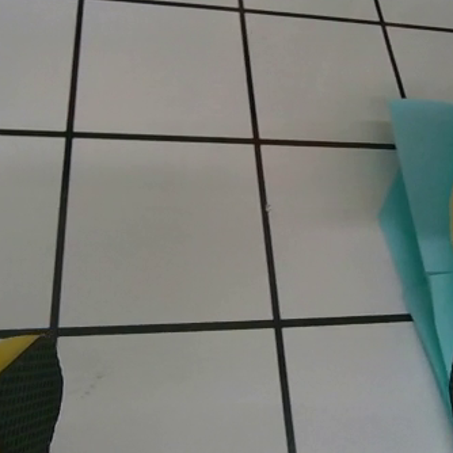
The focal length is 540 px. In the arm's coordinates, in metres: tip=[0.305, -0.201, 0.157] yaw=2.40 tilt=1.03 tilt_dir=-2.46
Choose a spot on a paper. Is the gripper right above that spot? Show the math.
Paper: at (448, 292)
Where the gripper would land: (165, 436)
Offset right in the picture ~ 0.132 m
Offset up in the picture ~ 0.066 m
Picture right, in the arm's axes = (cos(yaw), sin(yaw)) = (cos(2.40), sin(2.40)) = (-0.737, 0.675)
Picture up, in the arm's axes = (-sin(yaw), cos(yaw)) = (-0.675, -0.737)
Move = offset right * picture right + offset up * picture up = 0.132 * (-0.737, 0.675) + 0.066 * (-0.675, -0.737) = (-0.142, 0.040) m
New position = tip + move = (0.305, -0.201) + (-0.142, 0.040) = (0.163, -0.161) m
Length of the move = sqrt((-0.142)**2 + 0.040**2) = 0.148 m
Lined up (within 0.02 m)? 0.148 >= 0.02, so no
